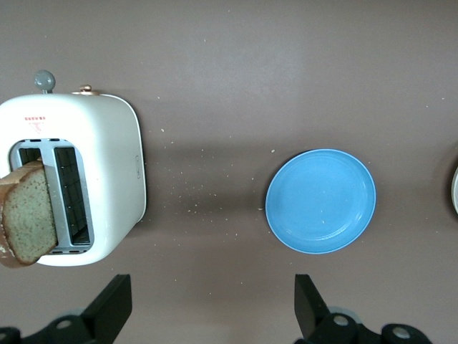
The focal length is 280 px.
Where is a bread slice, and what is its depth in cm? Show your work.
Pixel: (27, 227)
Edges: (28, 163), (28, 264)
Size in pixels = 264 - 163 = 101 px
Real size ≈ 11.7 cm
Distance = focal length · real size / size in pixels = 280 · 11.7 / 101 = 32.4 cm
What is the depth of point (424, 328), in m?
0.592
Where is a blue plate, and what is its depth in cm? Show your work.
Pixel: (320, 201)
Edges: (266, 201), (375, 201)
Size in pixels = 375 - 266 = 109 px
Real size ≈ 19.7 cm
Distance = focal length · real size / size in pixels = 280 · 19.7 / 109 = 50.6 cm
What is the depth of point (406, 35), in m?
0.450
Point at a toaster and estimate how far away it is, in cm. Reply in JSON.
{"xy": [83, 132], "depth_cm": 32.1}
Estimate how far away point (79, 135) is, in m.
0.321
